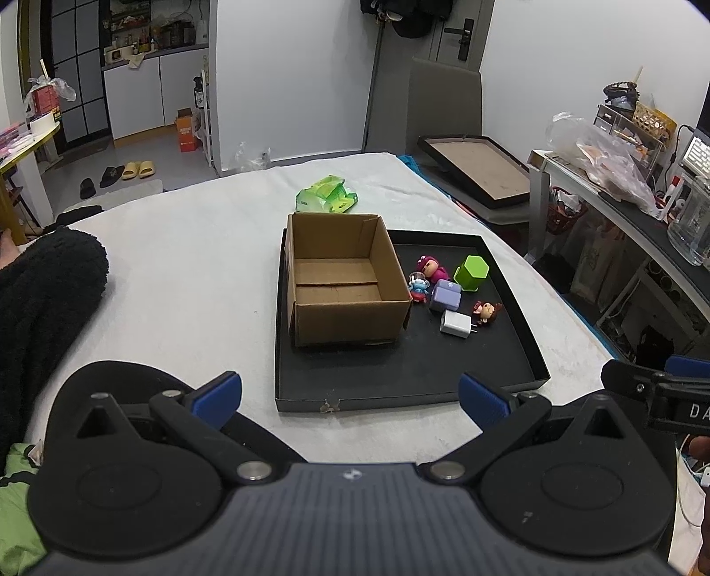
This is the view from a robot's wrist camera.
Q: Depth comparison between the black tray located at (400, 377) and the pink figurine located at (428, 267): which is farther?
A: pink figurine
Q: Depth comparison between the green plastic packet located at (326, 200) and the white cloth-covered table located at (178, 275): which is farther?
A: green plastic packet
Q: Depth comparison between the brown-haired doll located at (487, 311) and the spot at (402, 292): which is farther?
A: brown-haired doll located at (487, 311)
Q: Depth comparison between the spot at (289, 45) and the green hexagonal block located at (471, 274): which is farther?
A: spot at (289, 45)
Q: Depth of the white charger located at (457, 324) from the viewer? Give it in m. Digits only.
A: 0.489
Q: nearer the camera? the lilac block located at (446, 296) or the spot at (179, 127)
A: lilac block located at (446, 296)
